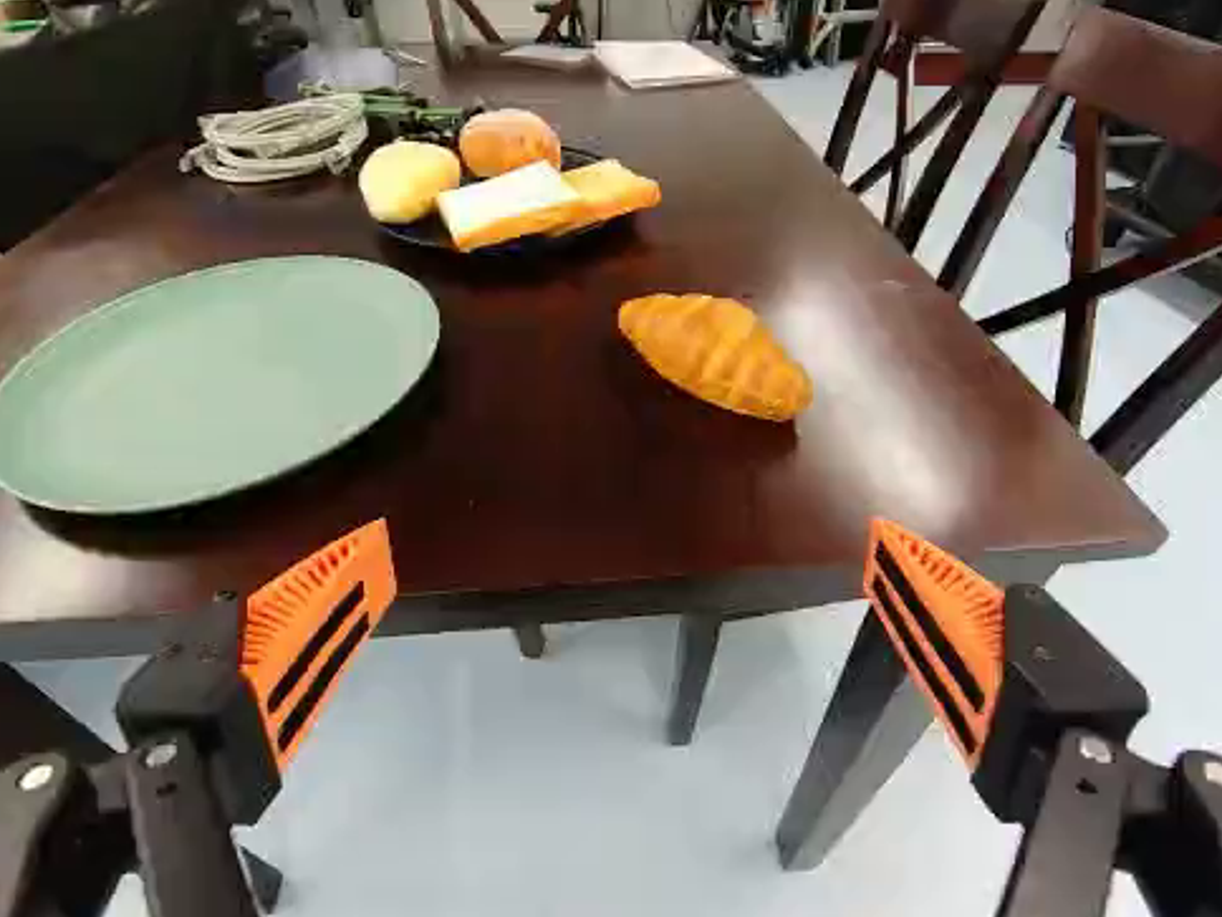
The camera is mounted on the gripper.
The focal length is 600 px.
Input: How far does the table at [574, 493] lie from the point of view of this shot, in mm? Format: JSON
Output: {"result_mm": 314}
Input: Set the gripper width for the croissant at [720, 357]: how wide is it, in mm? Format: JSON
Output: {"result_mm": 66}
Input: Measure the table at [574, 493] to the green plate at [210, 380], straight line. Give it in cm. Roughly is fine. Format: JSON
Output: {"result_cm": 25}
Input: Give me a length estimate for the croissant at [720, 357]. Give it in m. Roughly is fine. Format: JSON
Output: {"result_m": 0.13}
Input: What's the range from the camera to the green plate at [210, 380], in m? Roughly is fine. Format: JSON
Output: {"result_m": 0.37}
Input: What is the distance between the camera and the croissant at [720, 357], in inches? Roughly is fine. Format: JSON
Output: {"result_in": 14}
